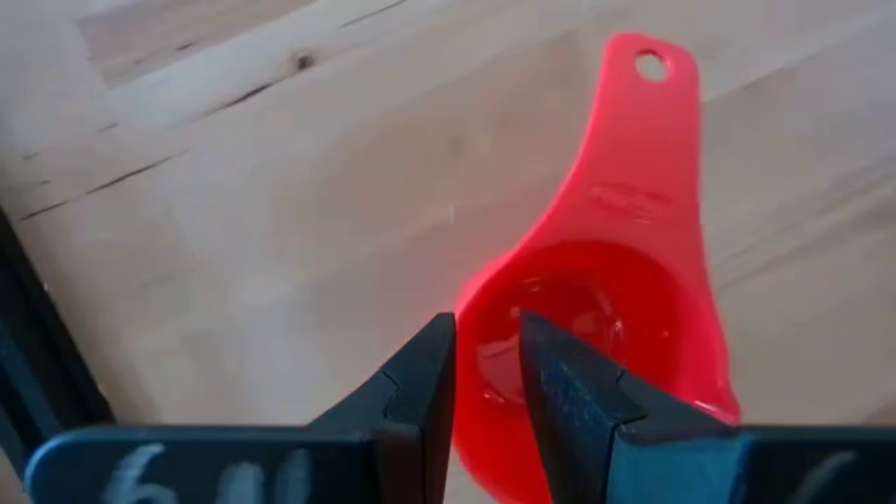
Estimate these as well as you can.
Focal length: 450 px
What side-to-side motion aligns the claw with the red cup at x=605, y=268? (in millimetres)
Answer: 33 to the right
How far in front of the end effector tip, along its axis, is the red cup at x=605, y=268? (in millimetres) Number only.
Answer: 20
